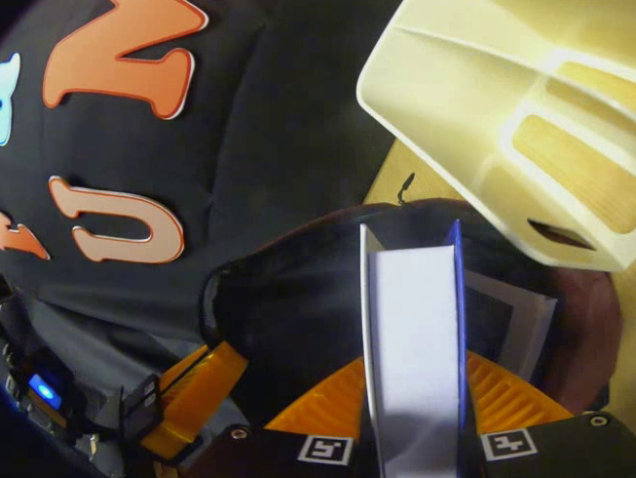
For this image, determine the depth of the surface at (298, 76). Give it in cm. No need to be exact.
About 40 centimetres
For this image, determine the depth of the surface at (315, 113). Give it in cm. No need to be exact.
About 46 centimetres
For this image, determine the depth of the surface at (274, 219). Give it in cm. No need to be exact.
About 55 centimetres
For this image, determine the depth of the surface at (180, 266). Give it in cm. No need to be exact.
About 57 centimetres
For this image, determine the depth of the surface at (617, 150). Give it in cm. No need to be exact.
About 15 centimetres
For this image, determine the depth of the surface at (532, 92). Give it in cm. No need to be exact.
About 23 centimetres
